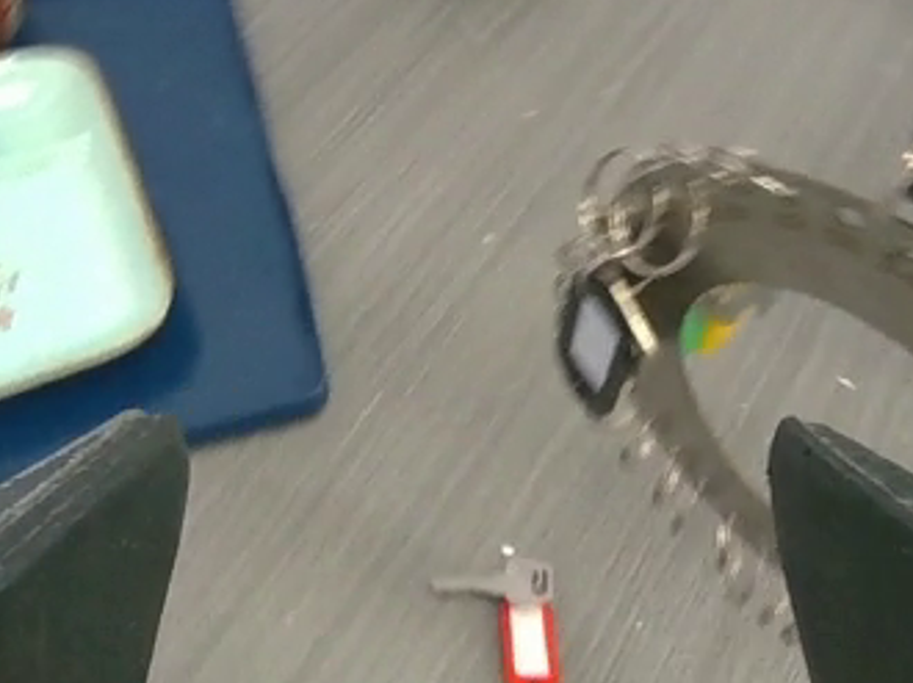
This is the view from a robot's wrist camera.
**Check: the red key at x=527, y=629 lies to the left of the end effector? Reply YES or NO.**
NO

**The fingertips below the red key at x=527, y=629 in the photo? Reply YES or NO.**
NO

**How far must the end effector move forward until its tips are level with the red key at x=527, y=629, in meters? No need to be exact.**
0.10

